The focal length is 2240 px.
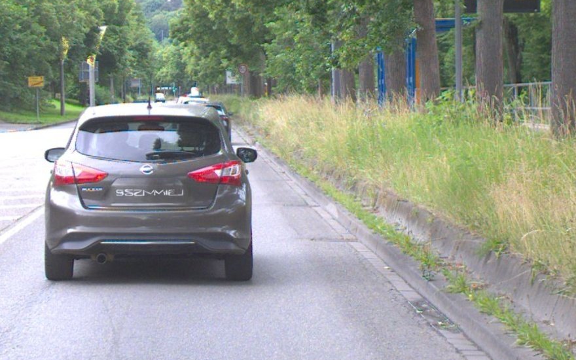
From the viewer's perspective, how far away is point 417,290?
61.1 ft

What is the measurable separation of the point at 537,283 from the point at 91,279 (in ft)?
16.0

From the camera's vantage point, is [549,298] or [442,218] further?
[442,218]

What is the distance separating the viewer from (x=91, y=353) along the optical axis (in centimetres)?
1349

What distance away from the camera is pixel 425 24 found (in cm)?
4304

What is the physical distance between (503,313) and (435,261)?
4634 millimetres

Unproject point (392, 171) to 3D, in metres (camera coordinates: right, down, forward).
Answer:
(1.37, -0.12, 29.72)

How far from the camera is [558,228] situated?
15219 mm

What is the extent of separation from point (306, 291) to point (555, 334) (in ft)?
18.2

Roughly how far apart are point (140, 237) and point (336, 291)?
167 centimetres

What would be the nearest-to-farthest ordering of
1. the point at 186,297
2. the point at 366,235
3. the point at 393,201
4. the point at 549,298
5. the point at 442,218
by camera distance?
1. the point at 549,298
2. the point at 186,297
3. the point at 442,218
4. the point at 366,235
5. the point at 393,201

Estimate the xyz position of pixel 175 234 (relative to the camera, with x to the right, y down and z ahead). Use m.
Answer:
(-0.89, 0.43, 17.81)

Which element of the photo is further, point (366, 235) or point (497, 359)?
point (366, 235)

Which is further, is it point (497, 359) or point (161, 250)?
point (161, 250)

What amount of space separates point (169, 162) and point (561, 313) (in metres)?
4.48

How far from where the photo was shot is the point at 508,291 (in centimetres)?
1658

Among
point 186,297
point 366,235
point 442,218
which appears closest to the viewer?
point 186,297

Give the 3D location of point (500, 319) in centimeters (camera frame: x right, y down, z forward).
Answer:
(138, 90, 1466)

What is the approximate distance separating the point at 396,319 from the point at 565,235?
63.8 inches

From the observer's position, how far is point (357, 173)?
1461 inches

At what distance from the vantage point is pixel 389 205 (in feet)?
94.8

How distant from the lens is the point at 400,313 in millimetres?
16438

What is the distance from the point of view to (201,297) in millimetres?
17385
